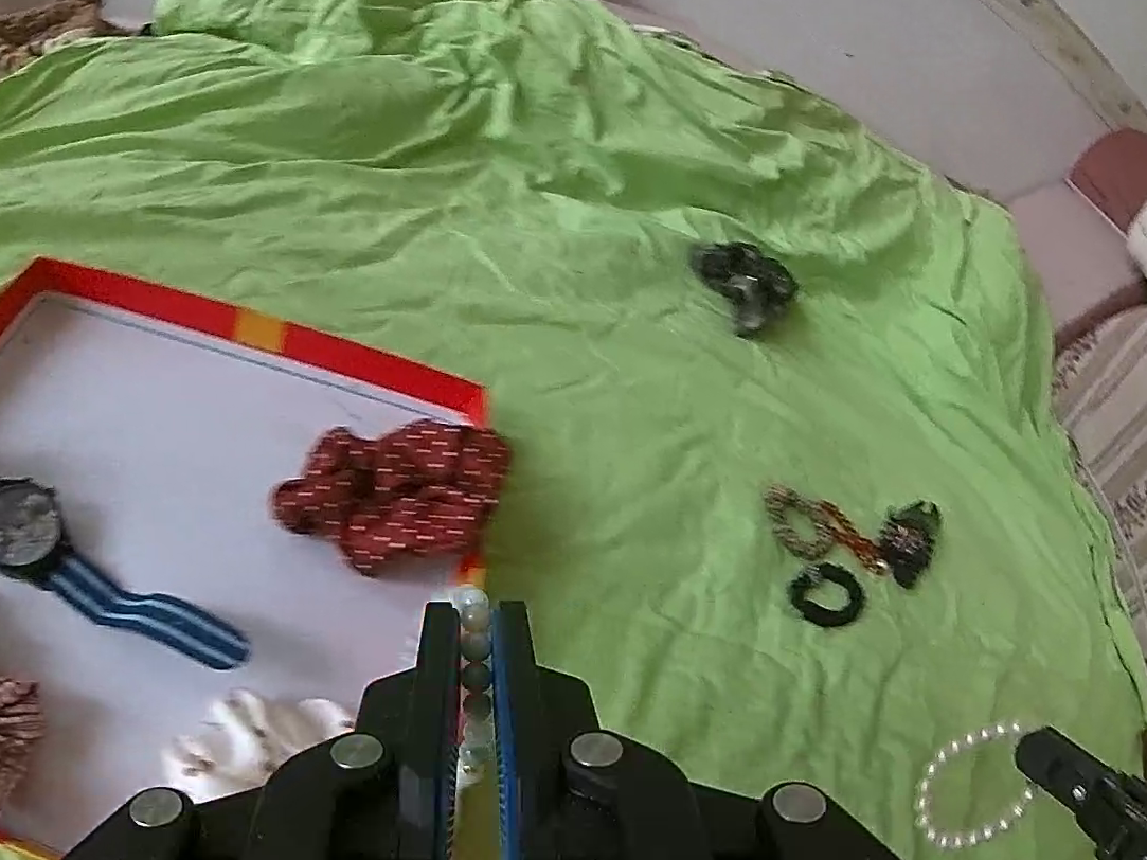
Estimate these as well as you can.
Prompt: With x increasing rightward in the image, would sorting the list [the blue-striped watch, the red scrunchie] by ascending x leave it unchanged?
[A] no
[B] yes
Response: [B]

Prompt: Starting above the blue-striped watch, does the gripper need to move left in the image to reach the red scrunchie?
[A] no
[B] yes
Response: [A]

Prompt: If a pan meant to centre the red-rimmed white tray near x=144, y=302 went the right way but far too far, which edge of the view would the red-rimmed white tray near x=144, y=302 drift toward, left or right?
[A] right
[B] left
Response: [A]

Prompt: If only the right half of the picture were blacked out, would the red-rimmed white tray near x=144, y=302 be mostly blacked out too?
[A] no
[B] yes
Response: [A]

